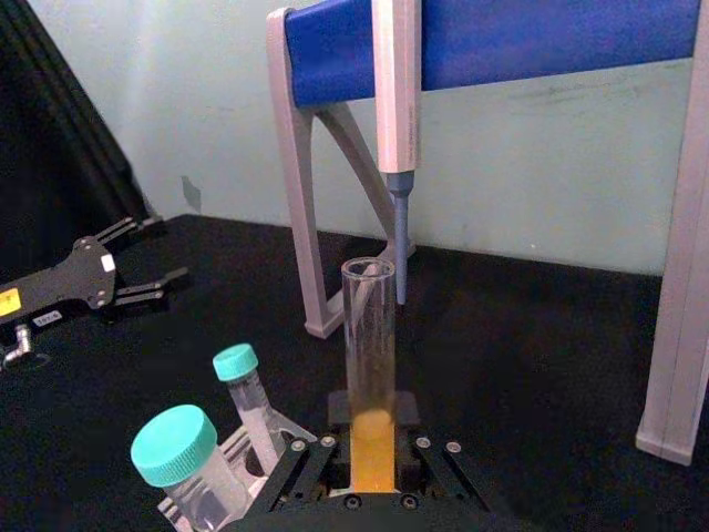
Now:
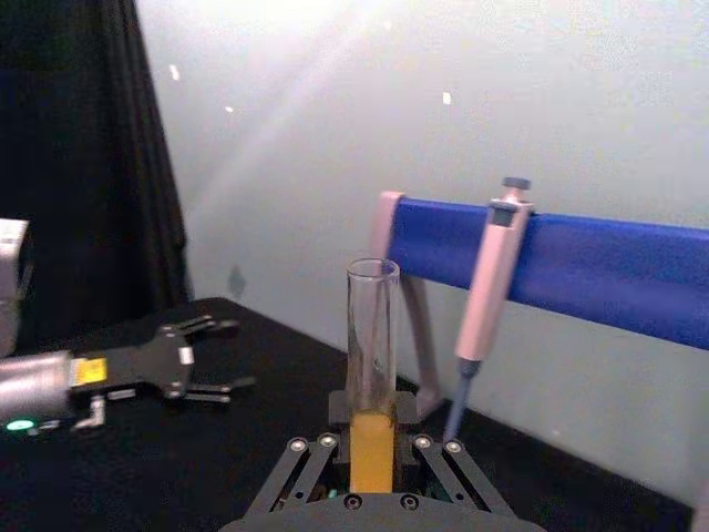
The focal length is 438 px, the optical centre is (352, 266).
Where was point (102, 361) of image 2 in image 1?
[14, 291]
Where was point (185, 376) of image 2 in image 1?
[109, 283]
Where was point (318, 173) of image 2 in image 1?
[219, 34]
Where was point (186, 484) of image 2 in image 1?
[163, 391]
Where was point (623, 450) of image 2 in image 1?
[604, 243]
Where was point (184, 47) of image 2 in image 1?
out of view
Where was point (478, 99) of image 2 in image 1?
out of view
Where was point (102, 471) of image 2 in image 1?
[81, 400]
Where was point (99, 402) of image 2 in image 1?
[23, 331]
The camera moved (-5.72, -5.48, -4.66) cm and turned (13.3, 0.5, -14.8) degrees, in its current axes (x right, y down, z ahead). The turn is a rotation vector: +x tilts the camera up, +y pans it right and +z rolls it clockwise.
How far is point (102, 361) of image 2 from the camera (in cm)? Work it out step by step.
In image 1: (14, 291)
Lens distortion: small
With the camera's turn undone = (14, 291) rotated by (-13.3, -0.5, 14.8) degrees = (-6, 304)
Shift in x = -6 - 102 = -108 px
Pixels from centre = -6 - 352 = -358 px
Depth = (focal length * move right - pixels from centre * move ahead) / shift = (438 * (-5.72) - (-358) * (-4.66)) / (-108) = (-2505.36 - 1668.28) / (-108) = -4173.64 / (-108) = 38.6 cm
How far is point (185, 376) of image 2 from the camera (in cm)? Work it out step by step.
In image 1: (109, 283)
Lens distortion: small
With the camera's turn undone = (109, 283) rotated by (-13.3, -0.5, 14.8) degrees = (90, 321)
Shift in x = 90 - 185 = -95 px
Pixels from centre = 90 - 352 = -262 px
Depth = (focal length * move right - pixels from centre * move ahead) / shift = (438 * (-5.72) - (-262) * (-4.66)) / (-95) = (-2505.36 - 1220.92) / (-95) = -3726.28 / (-95) = 39.2 cm
